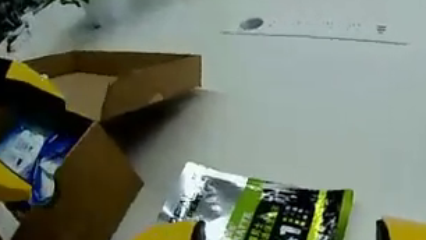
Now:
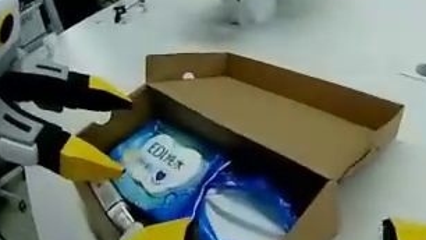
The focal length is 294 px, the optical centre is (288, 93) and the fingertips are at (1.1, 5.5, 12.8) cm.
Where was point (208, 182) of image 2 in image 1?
[41, 154]
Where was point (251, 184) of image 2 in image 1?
[65, 147]
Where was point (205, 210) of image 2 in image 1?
[38, 175]
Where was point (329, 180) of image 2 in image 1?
[92, 123]
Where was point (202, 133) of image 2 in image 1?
[42, 118]
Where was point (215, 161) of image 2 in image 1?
[47, 137]
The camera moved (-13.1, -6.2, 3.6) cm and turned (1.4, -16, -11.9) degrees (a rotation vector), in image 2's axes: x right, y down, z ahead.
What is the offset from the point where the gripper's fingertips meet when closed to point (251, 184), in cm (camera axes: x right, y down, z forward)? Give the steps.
Match in image 1: (65, 147)
Lens distortion: too large to triangulate
Estimated depth ≈ 25.7 cm
Right of the camera ≈ -3.4 cm
Down from the camera ≈ 8.3 cm
Offset = (right, down, depth) - fingertips = (-3.4, 8.3, 25.7) - (1.1, 5.5, 12.8) = (-4.5, 2.8, 12.9) cm
Would closing now pinch that exact spot? no
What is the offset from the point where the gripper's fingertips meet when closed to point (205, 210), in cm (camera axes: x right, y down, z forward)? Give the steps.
Match in image 1: (38, 175)
Lens distortion: large, but it has little effect on this depth
With the camera's turn undone = (38, 175) rotated by (-1.4, 16, 11.9) degrees = (144, 131)
Parallax in y = 131 - 210 = -79 px
Pixels from centre = 131 - 93 = 38 px
Depth = (focal length * move down - pixels from centre * move ahead) / parallax = (294 * (-6.2) - 38 * 3.6) / (-79) = (-1822.8 - 136.8) / (-79) = -1959.6 / (-79) = 24.8 cm
Right of the camera ≈ -7.7 cm
Down from the camera ≈ 10.7 cm
Offset = (right, down, depth) - fingertips = (-7.7, 10.7, 24.8) - (1.1, 5.5, 12.8) = (-8.8, 5.2, 12.0) cm
Would closing now pinch that exact spot? no
